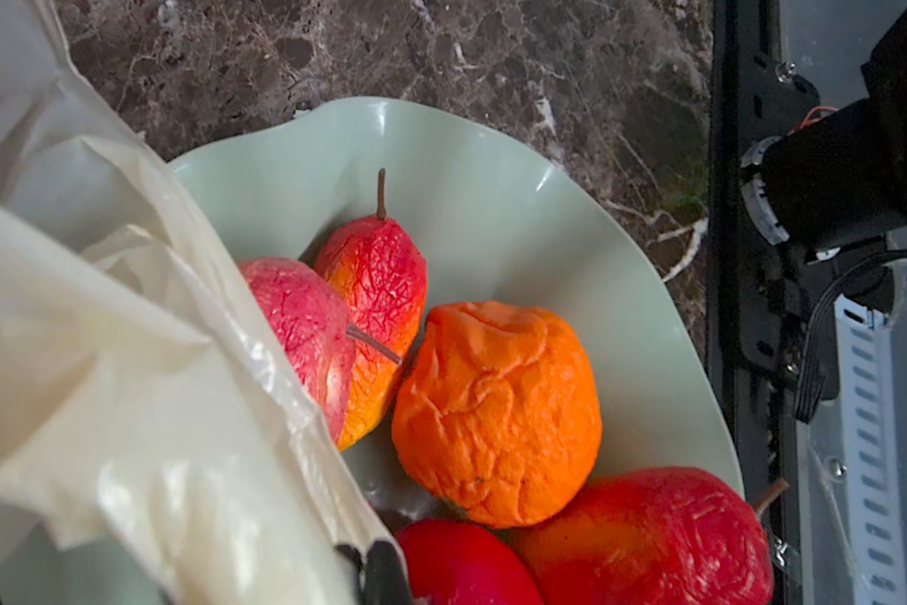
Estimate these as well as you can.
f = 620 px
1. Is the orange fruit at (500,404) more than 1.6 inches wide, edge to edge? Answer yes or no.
Yes
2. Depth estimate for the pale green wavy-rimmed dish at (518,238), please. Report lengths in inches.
9.3 inches
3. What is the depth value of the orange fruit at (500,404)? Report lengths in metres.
0.187 metres
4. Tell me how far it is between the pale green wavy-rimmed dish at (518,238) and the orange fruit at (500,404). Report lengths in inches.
2.7 inches
